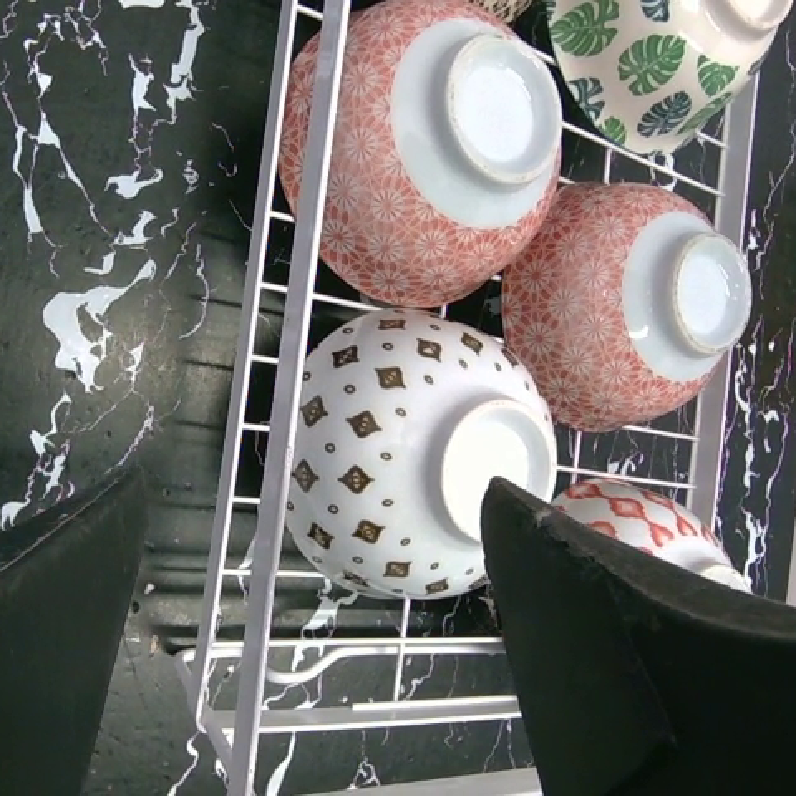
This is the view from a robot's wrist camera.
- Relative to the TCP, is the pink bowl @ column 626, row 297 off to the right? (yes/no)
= yes
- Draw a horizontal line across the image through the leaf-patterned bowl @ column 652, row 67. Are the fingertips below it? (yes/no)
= yes
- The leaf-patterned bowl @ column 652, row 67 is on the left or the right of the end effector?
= right
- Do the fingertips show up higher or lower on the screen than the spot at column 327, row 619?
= higher
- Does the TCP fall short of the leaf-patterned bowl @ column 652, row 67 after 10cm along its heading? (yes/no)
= yes
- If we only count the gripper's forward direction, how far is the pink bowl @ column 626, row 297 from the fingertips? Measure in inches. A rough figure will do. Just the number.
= 4
